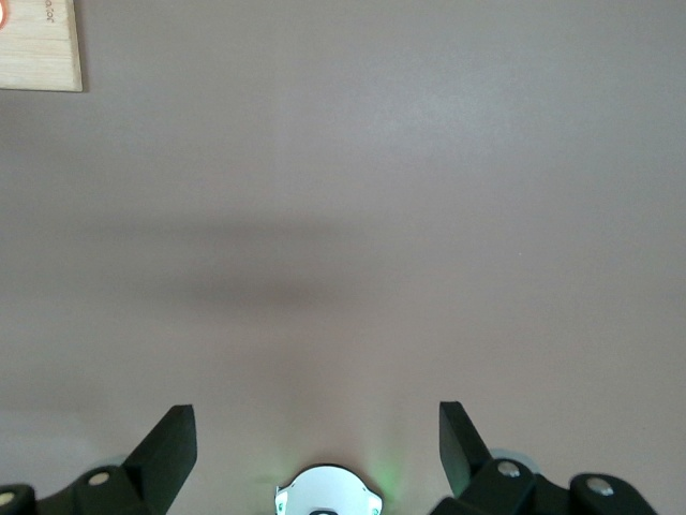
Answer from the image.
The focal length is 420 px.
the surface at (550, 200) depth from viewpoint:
605 mm.
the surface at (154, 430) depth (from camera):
132 mm.
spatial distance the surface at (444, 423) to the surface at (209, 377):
631 mm.
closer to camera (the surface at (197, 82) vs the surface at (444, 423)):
The surface at (444, 423).
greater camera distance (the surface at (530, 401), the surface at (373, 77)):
The surface at (530, 401).
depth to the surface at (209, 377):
696 mm.
